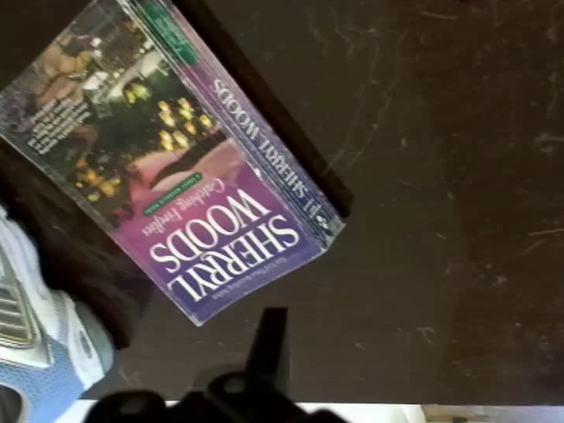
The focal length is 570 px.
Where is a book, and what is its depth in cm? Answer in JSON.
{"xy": [128, 115], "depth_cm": 29.2}
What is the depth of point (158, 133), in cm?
29.6
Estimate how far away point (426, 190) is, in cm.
32.3
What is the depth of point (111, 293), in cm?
49.0
